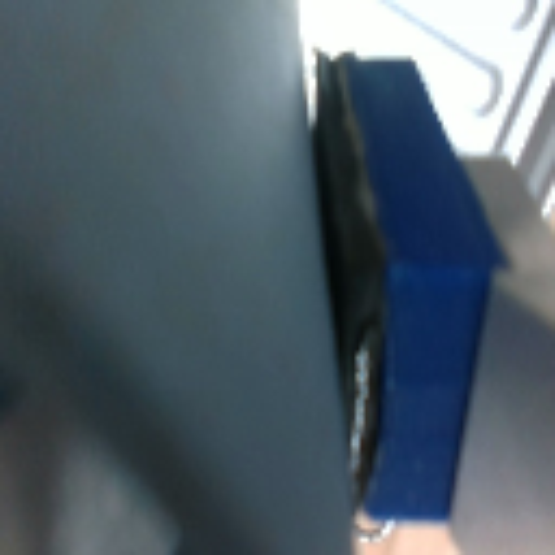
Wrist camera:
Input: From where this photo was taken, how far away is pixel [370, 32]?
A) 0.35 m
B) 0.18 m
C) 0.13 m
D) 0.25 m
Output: D
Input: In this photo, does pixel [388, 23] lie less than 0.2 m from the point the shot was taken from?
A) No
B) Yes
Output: A
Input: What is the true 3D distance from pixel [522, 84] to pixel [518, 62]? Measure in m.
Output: 0.01 m
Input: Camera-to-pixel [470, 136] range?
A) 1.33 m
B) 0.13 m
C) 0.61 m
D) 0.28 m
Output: D
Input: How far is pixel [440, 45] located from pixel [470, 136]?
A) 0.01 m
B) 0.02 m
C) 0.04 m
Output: C
